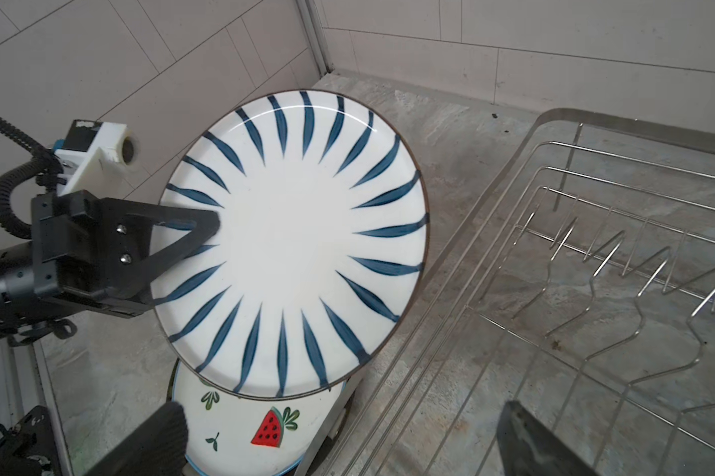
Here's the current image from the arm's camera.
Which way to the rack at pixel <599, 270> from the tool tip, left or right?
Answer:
right
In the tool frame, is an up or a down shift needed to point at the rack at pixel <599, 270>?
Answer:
down
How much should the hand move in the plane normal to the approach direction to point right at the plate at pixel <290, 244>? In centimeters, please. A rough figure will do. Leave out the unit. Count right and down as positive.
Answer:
-3, 3
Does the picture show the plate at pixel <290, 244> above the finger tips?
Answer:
yes
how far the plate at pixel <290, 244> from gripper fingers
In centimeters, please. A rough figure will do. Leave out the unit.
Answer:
15
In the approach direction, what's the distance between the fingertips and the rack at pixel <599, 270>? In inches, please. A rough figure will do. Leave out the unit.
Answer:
9
